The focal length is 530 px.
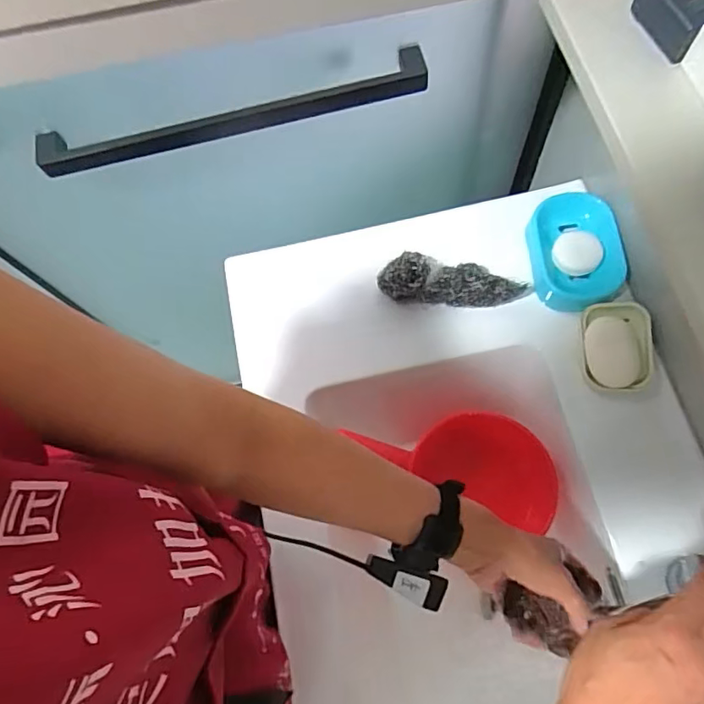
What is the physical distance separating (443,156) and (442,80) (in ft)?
0.325

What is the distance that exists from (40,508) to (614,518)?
63.7 cm

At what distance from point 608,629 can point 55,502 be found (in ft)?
1.185

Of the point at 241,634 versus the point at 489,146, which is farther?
the point at 489,146

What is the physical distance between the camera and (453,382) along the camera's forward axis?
0.658 metres

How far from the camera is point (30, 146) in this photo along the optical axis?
0.633 meters

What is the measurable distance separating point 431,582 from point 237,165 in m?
0.522

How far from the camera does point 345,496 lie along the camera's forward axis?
0.414m

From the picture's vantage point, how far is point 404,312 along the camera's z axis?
70.9 cm

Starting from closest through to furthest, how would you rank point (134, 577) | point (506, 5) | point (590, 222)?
point (134, 577)
point (506, 5)
point (590, 222)

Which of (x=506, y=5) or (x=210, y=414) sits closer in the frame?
(x=210, y=414)

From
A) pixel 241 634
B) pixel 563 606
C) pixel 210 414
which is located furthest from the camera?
pixel 563 606

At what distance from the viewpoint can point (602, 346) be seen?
2.089 ft

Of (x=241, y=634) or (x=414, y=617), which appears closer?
(x=241, y=634)

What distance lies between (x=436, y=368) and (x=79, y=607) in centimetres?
51.7

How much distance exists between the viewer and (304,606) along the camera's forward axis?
64.4cm

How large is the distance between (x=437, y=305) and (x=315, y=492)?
0.359m

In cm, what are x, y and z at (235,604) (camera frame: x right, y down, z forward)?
(-6.9, 14.9, 31.5)

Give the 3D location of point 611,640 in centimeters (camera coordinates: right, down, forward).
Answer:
(17.5, 19.5, 36.0)

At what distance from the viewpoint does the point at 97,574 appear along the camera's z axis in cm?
20.9

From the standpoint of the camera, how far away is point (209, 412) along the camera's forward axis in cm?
34.7

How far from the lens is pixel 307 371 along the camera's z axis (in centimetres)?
74.6

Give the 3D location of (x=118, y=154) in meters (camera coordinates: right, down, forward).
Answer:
(-0.276, -0.233, 0.630)
